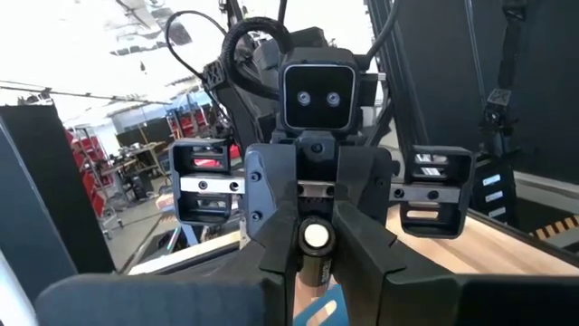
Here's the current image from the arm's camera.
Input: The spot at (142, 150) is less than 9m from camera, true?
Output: yes
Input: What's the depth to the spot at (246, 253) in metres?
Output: Approximately 0.07m.
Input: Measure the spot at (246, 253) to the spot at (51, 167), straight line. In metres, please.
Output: Close to 3.31m.
